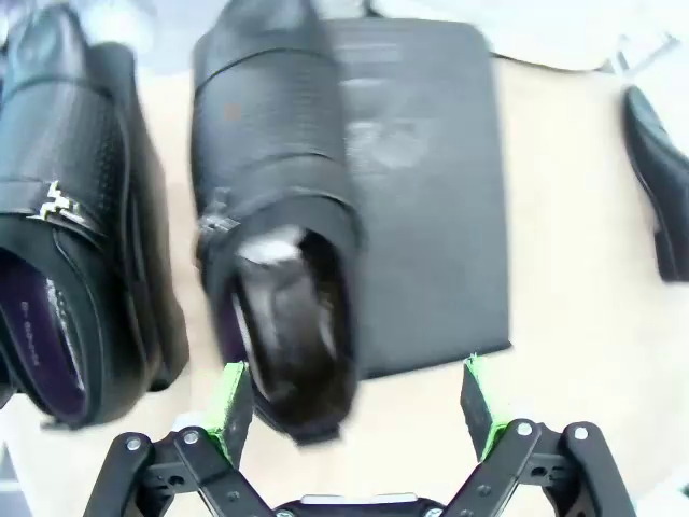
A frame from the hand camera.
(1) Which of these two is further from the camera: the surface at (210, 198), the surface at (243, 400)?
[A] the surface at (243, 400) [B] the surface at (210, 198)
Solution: B
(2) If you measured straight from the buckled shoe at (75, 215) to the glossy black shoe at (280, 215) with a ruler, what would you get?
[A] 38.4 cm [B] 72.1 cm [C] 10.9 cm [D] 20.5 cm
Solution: C
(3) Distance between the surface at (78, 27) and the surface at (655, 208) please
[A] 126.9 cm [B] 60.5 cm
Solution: B
